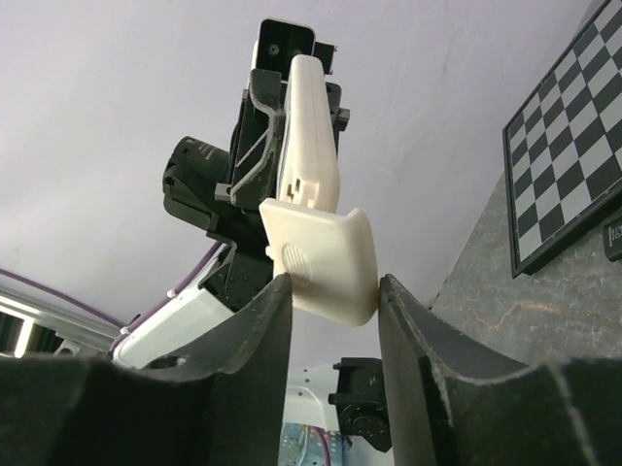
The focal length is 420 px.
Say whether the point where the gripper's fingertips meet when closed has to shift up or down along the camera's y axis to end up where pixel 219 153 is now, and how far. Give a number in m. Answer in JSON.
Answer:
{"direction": "up", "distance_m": 0.085}

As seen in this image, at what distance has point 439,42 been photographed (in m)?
0.688

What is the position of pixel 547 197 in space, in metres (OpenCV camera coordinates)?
(0.271, -0.041, 0.461)

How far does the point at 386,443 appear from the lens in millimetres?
474

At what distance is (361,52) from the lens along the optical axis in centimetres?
69.8

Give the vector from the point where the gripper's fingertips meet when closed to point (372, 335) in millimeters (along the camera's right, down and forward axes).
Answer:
(114, 185, 673)

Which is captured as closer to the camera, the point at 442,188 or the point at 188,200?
the point at 188,200

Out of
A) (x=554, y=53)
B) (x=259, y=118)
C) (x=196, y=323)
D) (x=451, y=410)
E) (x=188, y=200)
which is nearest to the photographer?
(x=451, y=410)

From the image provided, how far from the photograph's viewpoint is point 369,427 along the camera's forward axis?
46.2 centimetres

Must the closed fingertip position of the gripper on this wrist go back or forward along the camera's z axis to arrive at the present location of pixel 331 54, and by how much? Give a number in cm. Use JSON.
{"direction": "forward", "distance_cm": 17.5}

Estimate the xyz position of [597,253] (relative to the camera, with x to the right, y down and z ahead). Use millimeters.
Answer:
(273, 20, 380)

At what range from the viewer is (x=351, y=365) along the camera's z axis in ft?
1.660

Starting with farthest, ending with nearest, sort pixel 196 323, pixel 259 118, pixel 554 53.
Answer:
pixel 554 53 > pixel 196 323 > pixel 259 118

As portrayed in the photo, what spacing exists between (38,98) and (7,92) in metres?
0.050

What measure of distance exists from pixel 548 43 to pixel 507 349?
1.751ft

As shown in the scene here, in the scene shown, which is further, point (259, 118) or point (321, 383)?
point (321, 383)

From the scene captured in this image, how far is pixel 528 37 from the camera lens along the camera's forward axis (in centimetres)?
67.8

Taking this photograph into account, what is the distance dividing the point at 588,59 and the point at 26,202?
2.999 ft

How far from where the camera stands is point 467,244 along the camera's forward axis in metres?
0.669

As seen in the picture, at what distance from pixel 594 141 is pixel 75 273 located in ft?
2.813

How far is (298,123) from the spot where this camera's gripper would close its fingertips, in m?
0.060

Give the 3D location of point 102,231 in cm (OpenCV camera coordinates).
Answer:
(-38.0, -0.3, 79.4)

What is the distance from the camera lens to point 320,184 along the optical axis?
132 millimetres

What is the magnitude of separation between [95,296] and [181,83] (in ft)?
1.427

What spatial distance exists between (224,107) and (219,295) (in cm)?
42.8

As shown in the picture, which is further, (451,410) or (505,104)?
(505,104)

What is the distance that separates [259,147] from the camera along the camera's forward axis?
0.249 metres
